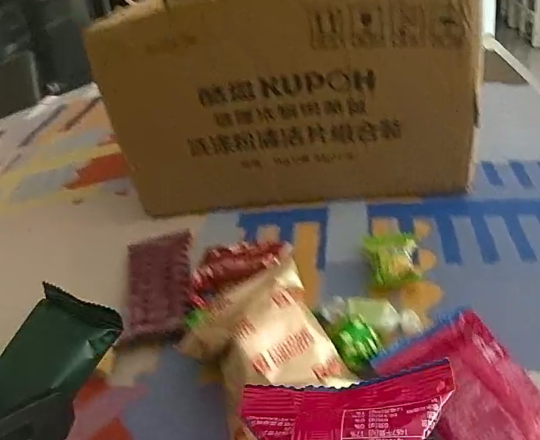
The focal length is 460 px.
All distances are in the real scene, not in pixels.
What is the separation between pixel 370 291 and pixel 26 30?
2.039m

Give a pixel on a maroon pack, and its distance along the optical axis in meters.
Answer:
[155, 284], 0.269 meters

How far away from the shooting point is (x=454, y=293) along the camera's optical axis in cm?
22.5

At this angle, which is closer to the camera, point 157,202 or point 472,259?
point 472,259

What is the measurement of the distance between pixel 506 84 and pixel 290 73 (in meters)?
0.331

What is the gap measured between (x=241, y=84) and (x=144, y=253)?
0.125 m

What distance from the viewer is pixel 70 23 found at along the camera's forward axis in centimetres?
163.7

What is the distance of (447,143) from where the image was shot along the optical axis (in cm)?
26.7

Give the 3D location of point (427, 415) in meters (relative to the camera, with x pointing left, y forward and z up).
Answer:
(-0.037, 0.096, -0.046)

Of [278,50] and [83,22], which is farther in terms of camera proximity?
[83,22]

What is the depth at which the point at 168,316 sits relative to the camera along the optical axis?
0.244 m

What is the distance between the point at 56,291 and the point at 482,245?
0.227m

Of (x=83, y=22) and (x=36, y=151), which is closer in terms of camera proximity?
(x=36, y=151)

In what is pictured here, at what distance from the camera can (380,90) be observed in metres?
0.253

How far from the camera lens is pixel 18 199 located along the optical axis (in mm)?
460

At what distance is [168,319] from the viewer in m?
0.242

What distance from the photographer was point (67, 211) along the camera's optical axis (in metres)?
0.397

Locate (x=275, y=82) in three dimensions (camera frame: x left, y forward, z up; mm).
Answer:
(-1, 260, 81)
